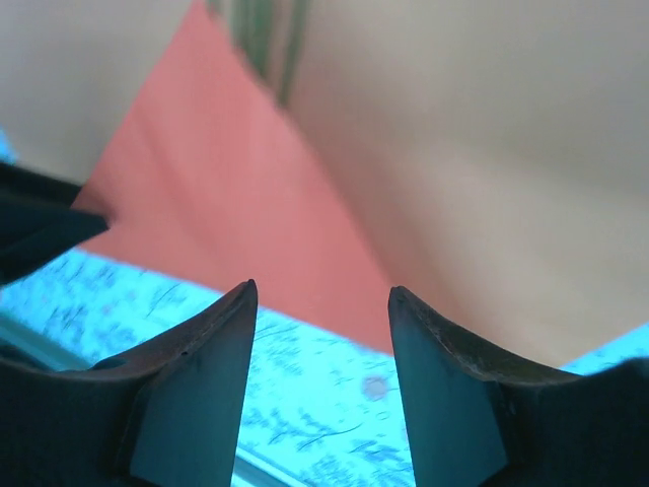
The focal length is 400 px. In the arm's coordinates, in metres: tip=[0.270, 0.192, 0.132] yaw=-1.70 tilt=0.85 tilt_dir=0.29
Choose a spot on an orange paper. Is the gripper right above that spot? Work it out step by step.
Orange paper: pixel (210, 188)
Where the gripper would land: (402, 254)
Offset right in the image ≈ -0.150 m
Offset up in the image ≈ 0.041 m
Image right, in the arm's axes = (cos(yaw), sin(yaw)) = (cos(-1.70), sin(-1.70)) = (-0.129, -0.992)
Image up, in the arm's axes = (-sin(yaw), cos(yaw)) = (0.992, -0.129)
Move = offset right * image right + offset up * image up = -0.150 * (-0.129, -0.992) + 0.041 * (0.992, -0.129) = (0.060, 0.144) m
Goal = tip + move = (0.270, 0.192) + (0.060, 0.144) = (0.330, 0.336) m
Length of the move = sqrt(0.060^2 + 0.144^2) = 0.156 m
Lined up (within 0.02 m)? 0.156 >= 0.02, so no
